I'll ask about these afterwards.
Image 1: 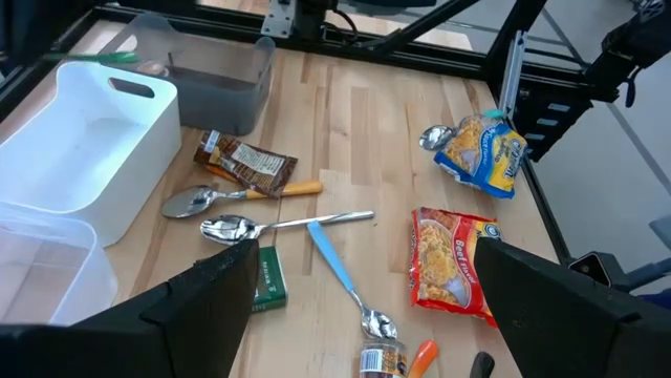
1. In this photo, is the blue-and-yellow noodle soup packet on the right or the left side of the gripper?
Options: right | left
right
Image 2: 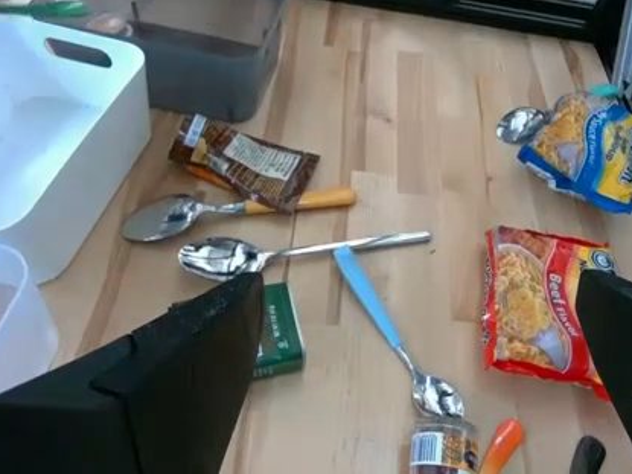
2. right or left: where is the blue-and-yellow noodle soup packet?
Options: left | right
right
